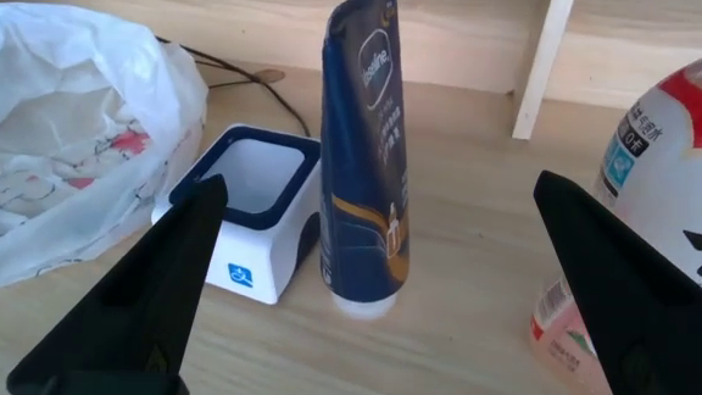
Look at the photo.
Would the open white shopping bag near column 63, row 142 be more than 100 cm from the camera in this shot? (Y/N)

N

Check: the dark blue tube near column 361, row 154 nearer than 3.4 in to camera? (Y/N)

N

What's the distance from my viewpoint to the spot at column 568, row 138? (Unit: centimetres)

41.6

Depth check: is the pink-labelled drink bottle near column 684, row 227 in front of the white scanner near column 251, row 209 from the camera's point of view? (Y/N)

Y

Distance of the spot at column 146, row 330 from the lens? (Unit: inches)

2.9

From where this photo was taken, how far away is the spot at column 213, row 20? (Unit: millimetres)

581

